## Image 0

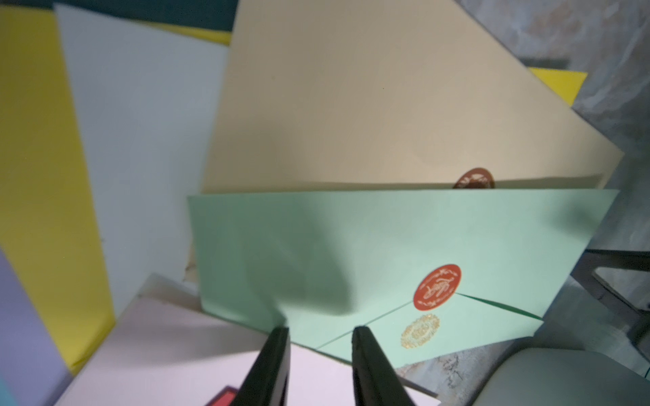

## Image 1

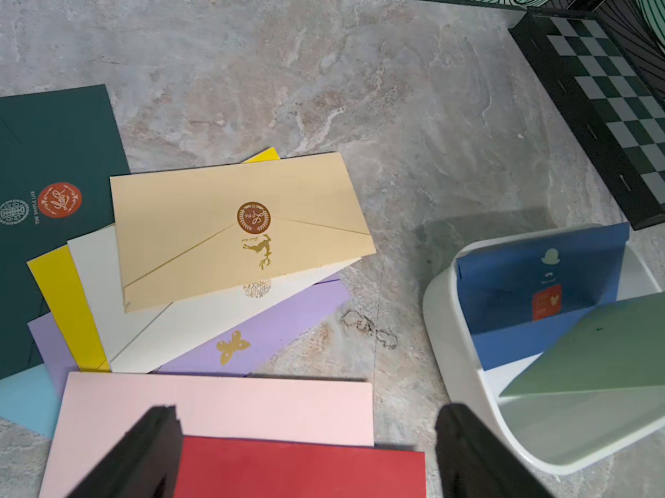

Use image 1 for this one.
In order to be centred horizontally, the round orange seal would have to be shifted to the right.
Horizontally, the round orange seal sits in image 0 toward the right.
